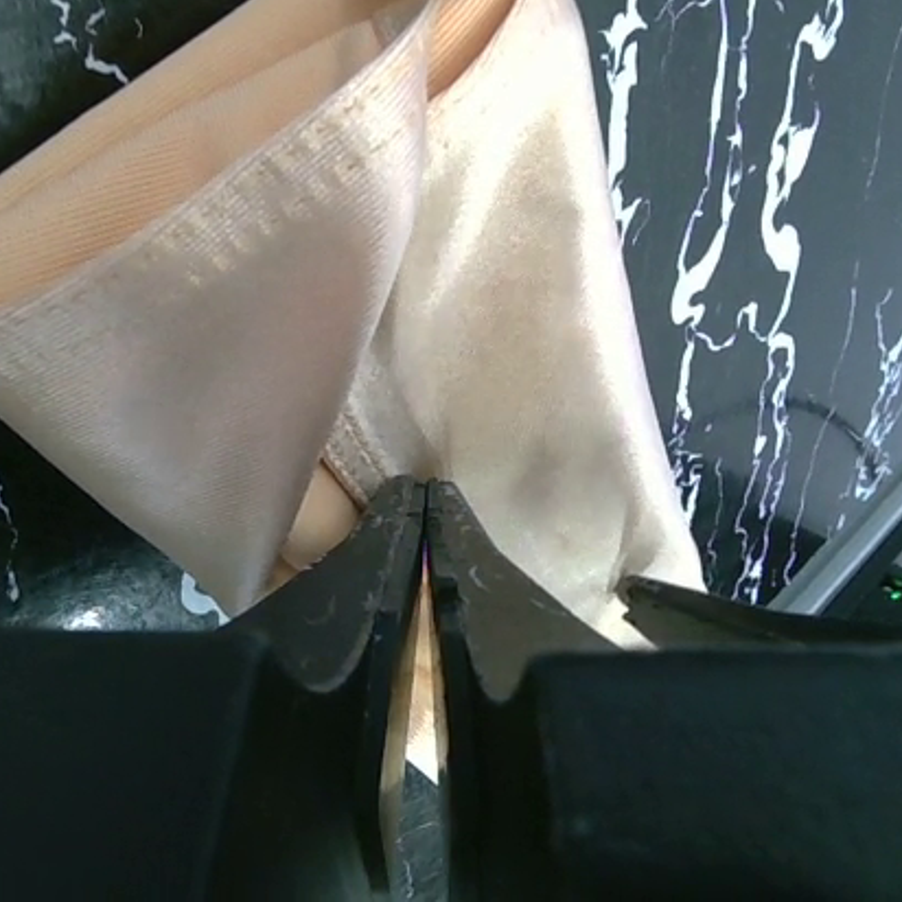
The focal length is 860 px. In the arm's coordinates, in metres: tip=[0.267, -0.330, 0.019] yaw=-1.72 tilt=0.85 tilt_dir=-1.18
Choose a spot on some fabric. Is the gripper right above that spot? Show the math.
Fabric: pixel (314, 268)
Where the gripper would land: (384, 476)
Offset right in the image ≈ -0.028 m
Offset up in the image ≈ 0.051 m
Image right, in the arm's axes = (cos(yaw), sin(yaw)) = (cos(-1.72), sin(-1.72)) = (-0.149, -0.989)
Image up, in the arm's axes = (-sin(yaw), cos(yaw)) = (0.989, -0.149)
Move = offset right * image right + offset up * image up = -0.028 * (-0.149, -0.989) + 0.051 * (0.989, -0.149) = (0.055, 0.020) m
Target = tip + move = (0.267, -0.330) + (0.055, 0.020) = (0.322, -0.310) m
Distance to move = sqrt(0.055^2 + 0.020^2) = 0.059 m
Lined up (within 0.02 m)? 0.059 >= 0.02, so no
